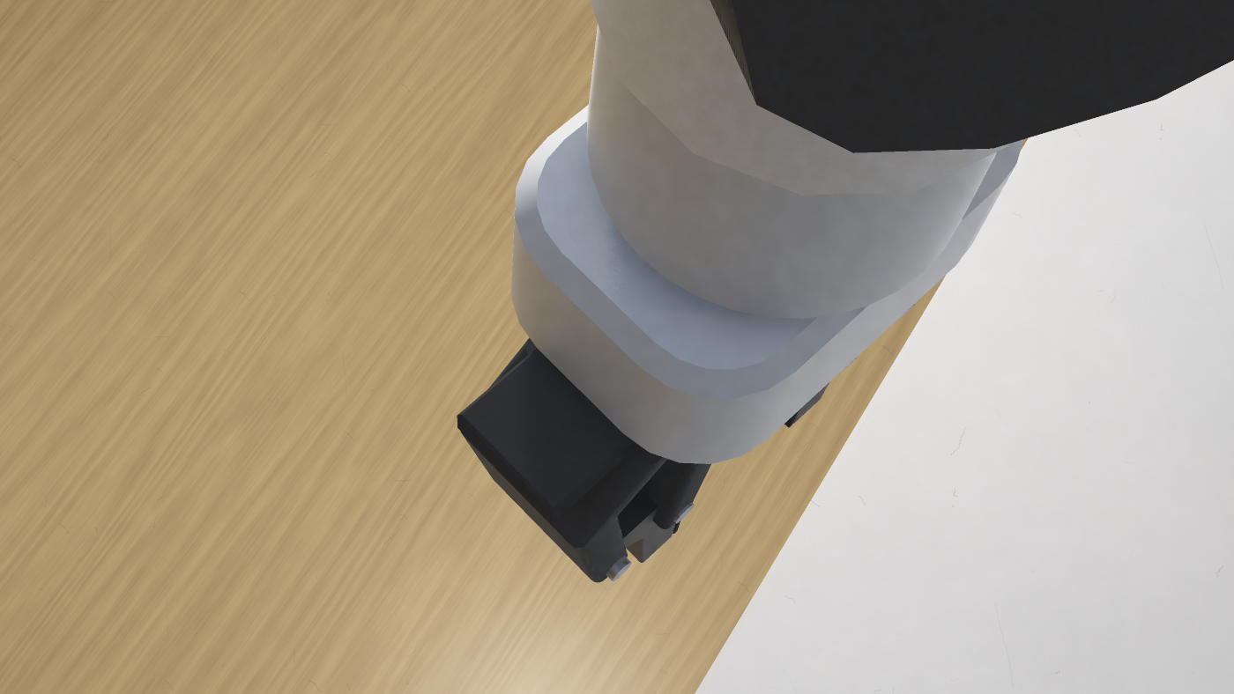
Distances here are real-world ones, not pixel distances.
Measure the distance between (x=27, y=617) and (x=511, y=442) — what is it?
1.075 m

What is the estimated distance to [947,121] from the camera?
6.40 inches

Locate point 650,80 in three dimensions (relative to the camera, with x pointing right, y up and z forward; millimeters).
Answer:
(4, 29, 205)

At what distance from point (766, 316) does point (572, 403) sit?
0.136 ft

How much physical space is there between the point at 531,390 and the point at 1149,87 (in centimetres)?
12.3

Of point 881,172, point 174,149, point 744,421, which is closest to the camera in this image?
point 881,172

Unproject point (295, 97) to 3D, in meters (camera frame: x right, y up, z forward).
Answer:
(-0.245, 0.191, 1.434)

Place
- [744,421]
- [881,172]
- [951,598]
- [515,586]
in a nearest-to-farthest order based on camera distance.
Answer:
[881,172], [744,421], [951,598], [515,586]

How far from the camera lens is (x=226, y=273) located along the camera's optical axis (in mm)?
1371

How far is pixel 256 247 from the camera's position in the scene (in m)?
1.380

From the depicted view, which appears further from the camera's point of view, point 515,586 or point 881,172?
point 515,586

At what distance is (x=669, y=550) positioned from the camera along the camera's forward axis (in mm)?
1291

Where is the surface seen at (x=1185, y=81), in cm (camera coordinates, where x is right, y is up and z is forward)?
(5.2, 2.4, 17.2)

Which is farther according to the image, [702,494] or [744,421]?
[702,494]

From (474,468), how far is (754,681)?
71.9 centimetres

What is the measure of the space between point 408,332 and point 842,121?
1210 millimetres

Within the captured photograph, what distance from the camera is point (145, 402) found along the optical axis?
1.327m

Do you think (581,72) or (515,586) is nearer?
(515,586)

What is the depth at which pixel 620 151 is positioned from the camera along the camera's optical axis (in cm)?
23.0

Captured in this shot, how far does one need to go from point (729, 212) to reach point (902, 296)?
54 millimetres

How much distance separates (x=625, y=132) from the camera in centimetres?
22.5

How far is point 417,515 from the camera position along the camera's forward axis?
4.255 ft

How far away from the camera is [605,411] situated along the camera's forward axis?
0.878 ft
